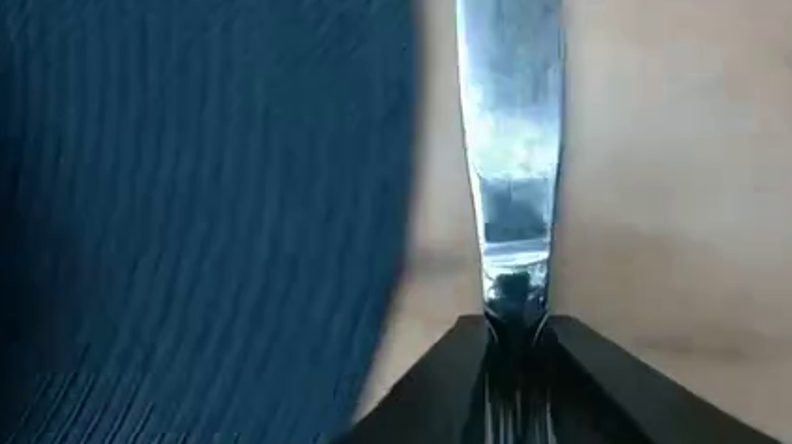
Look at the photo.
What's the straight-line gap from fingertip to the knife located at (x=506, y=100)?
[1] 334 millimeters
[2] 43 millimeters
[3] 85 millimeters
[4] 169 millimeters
[2] 43 millimeters

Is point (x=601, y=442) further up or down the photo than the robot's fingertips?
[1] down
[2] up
[1] down

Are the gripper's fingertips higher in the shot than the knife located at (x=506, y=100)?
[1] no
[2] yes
[1] no

